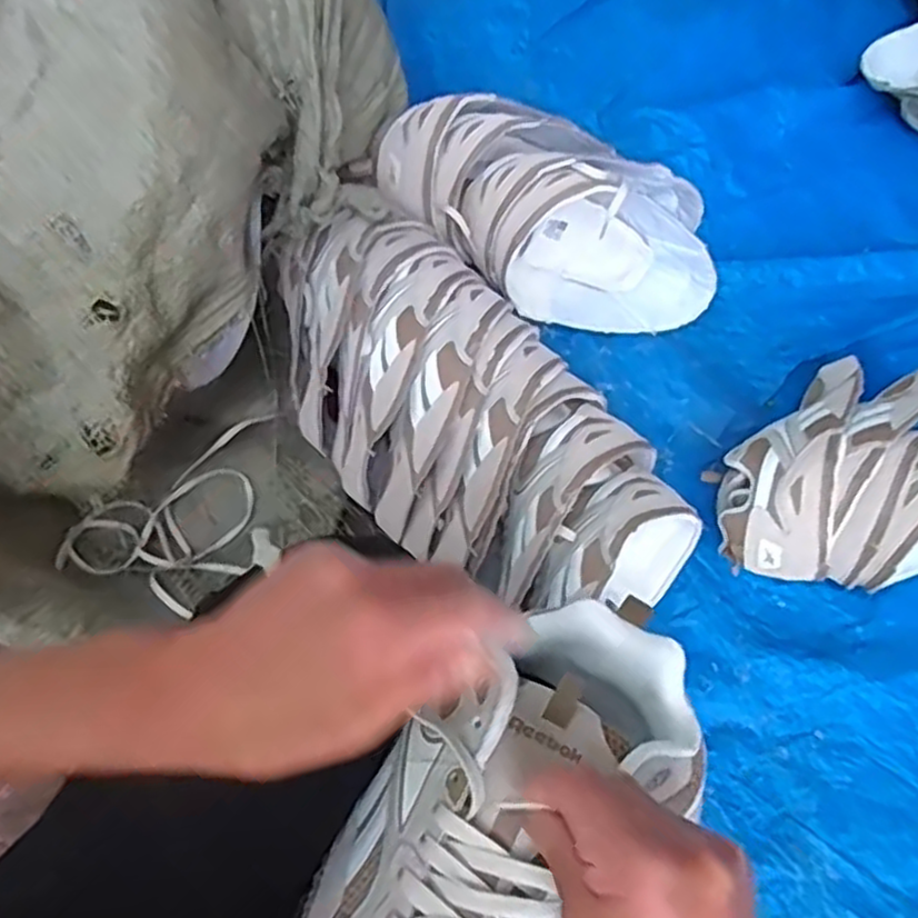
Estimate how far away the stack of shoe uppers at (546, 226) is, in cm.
79.1
